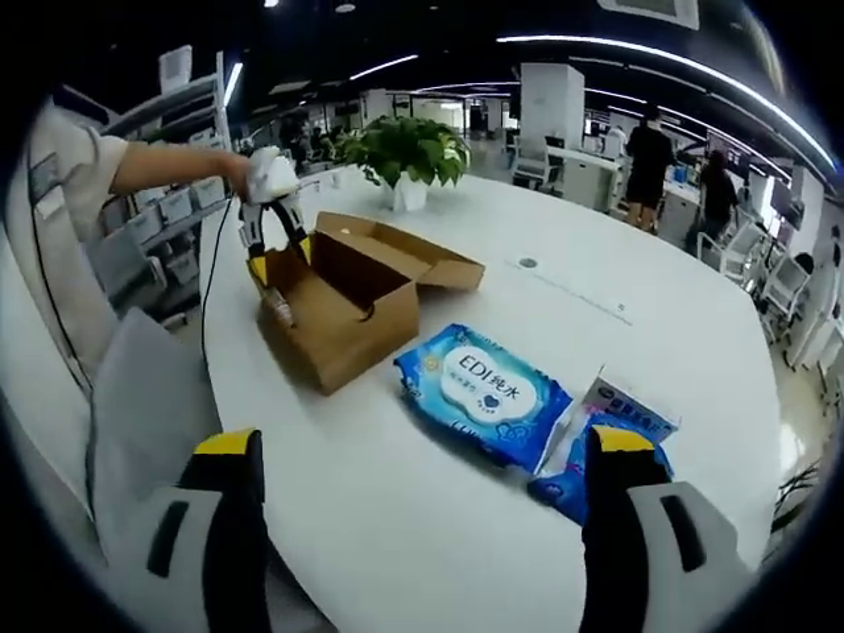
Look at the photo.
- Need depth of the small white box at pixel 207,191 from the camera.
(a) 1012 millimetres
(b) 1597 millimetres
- b
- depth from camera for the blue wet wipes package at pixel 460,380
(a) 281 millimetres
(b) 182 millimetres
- a
